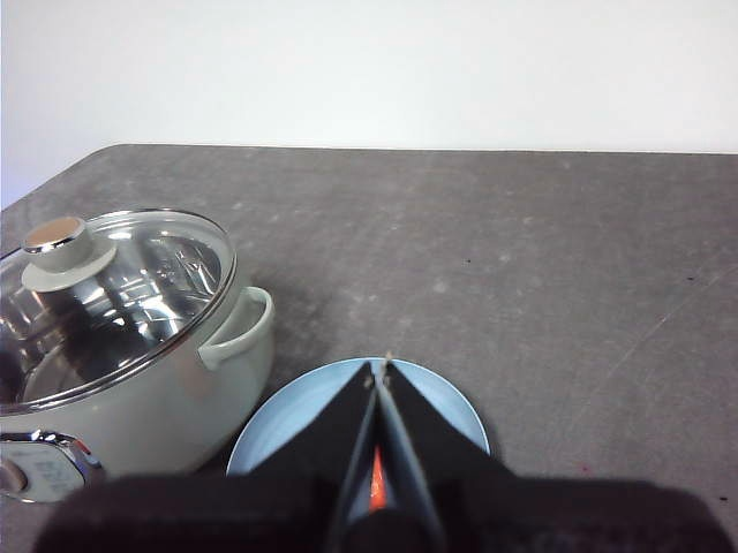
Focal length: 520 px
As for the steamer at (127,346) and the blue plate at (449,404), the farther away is the steamer.
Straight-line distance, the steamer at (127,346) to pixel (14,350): 0.096 m.
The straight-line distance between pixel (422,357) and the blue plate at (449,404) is 0.069 m.
